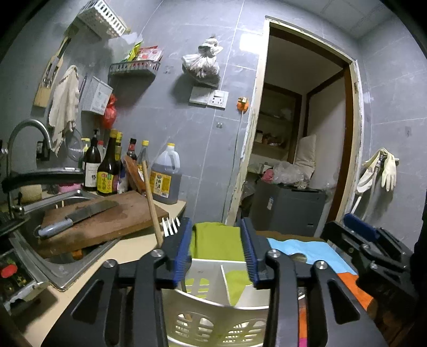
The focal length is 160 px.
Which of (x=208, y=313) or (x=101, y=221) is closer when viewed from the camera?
(x=208, y=313)

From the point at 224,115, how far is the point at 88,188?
0.68 m

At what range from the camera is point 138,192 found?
586mm

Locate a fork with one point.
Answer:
(170, 225)

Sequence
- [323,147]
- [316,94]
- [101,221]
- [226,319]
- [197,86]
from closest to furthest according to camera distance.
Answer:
[226,319]
[101,221]
[197,86]
[323,147]
[316,94]

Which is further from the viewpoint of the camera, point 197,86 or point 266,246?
point 197,86

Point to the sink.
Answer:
[61,263]

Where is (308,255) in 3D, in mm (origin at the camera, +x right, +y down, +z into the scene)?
(285, 228, 396)

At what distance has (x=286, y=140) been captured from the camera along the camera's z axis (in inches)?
77.77

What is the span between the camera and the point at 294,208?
1.14 metres

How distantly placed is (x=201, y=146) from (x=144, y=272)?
696 millimetres

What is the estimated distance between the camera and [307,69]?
1327 millimetres

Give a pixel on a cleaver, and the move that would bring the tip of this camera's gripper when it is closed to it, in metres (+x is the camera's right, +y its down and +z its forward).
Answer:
[79, 213], offset (-0.373, 0.058, 0.203)

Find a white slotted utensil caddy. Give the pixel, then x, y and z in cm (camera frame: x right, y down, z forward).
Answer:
(208, 314), at (-0.5, 11.8, 10.8)

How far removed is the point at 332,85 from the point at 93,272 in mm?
2034

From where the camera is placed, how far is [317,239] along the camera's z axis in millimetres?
499

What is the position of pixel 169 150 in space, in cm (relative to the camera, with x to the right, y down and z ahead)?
(-19.1, -12.7, 66.7)

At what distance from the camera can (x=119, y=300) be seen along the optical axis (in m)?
0.05

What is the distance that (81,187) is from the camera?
53.2cm

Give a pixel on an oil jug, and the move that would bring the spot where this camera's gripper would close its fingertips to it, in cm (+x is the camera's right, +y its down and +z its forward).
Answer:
(165, 178), offset (-19.7, -4.0, 51.7)

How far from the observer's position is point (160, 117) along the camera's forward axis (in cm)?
71.2

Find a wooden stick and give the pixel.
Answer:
[151, 202]

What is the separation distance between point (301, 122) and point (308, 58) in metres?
0.88
